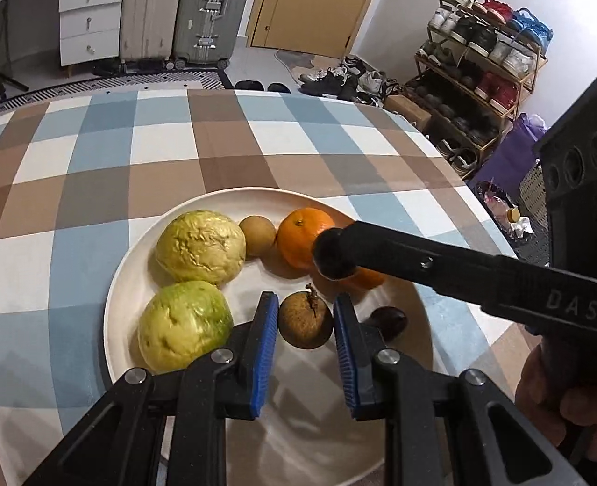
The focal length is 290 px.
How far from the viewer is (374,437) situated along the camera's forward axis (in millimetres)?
146

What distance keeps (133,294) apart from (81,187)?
12.5 cm

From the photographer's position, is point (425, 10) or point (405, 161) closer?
point (405, 161)

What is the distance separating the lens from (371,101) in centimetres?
141.2

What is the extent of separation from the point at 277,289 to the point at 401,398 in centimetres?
13.6

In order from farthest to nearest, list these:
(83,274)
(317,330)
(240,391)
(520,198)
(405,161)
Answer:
1. (520,198)
2. (405,161)
3. (83,274)
4. (317,330)
5. (240,391)

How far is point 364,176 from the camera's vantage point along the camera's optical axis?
307mm

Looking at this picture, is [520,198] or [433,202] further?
[520,198]

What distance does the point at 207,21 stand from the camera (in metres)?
1.103

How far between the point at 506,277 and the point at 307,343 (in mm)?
81

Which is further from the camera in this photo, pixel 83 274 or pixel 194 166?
pixel 194 166

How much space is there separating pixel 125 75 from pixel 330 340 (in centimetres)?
163.4

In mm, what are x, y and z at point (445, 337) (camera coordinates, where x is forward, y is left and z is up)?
(209, -122, -81)

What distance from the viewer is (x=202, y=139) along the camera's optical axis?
26.8cm

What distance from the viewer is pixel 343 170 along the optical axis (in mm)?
300

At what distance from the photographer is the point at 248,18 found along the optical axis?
5.240 feet

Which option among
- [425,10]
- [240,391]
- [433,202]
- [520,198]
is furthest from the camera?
[425,10]

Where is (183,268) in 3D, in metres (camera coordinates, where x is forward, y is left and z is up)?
(0.144, 0.061, -0.014)

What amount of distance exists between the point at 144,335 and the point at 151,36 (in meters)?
1.592

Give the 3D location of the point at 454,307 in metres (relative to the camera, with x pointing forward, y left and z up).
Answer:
(0.231, -0.142, -0.061)

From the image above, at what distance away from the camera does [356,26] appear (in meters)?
1.926

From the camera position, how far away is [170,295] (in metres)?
0.121

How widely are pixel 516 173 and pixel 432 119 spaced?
0.607 meters
